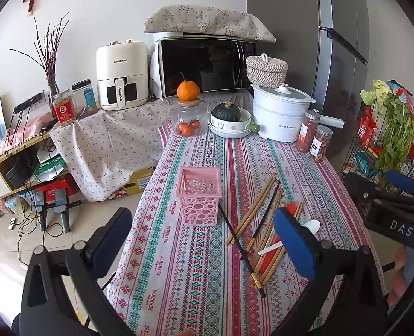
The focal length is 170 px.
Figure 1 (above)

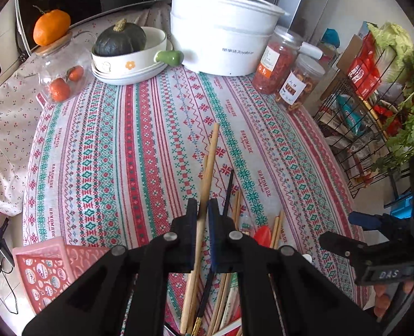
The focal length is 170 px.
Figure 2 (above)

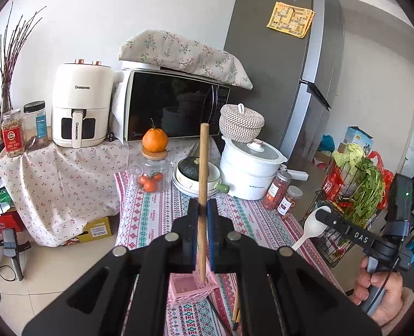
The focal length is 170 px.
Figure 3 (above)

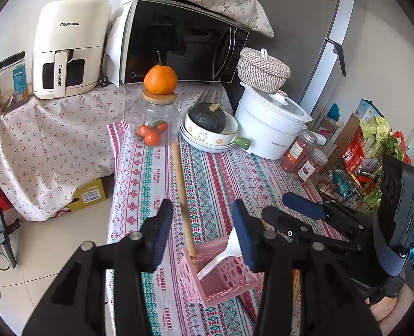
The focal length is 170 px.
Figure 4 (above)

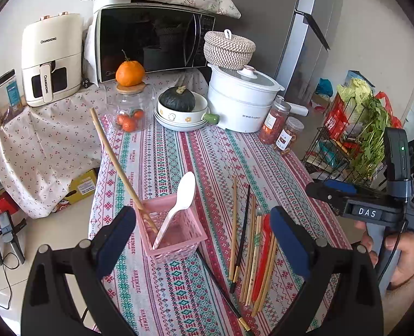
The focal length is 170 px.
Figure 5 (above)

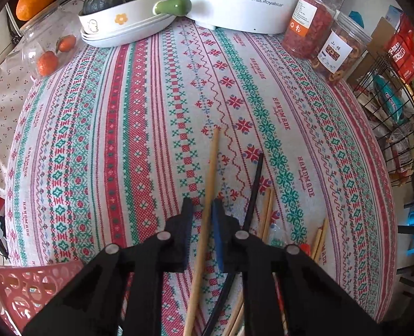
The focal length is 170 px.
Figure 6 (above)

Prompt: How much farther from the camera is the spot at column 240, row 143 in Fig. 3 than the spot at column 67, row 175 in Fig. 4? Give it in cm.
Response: 19.4 cm.

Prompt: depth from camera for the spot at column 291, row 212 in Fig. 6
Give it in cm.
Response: 12.7 cm.

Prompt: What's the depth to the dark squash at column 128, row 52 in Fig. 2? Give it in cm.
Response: 20.9 cm.

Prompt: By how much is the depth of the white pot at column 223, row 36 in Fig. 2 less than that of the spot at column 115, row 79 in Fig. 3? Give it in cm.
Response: 27.1 cm.

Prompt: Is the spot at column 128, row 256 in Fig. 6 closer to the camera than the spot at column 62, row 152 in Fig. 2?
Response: Yes.

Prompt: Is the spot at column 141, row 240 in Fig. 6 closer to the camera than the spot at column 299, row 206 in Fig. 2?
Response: Yes.

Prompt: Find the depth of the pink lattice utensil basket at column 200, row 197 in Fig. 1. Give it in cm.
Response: 27.0 cm.

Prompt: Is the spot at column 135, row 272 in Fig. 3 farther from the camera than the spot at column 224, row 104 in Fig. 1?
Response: No.

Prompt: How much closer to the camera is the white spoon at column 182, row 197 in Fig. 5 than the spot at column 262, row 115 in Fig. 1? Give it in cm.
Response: 34.0 cm.

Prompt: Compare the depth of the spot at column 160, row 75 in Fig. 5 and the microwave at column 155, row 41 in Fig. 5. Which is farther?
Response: The spot at column 160, row 75 in Fig. 5.

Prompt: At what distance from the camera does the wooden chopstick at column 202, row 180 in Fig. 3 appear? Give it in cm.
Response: 13.3 cm.

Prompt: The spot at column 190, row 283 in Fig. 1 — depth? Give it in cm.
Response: 23.4 cm.

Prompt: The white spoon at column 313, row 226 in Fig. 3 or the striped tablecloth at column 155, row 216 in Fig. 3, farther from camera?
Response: The striped tablecloth.

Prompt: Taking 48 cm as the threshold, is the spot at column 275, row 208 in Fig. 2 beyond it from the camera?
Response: No.

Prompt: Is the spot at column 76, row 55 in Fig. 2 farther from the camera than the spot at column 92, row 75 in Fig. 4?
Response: No.

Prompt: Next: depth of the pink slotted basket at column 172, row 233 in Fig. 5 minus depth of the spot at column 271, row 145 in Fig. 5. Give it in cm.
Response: -25.1 cm.

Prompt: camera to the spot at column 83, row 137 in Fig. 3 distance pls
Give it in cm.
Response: 44.6 cm.

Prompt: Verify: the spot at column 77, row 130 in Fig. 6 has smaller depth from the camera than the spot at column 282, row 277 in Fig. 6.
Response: No.

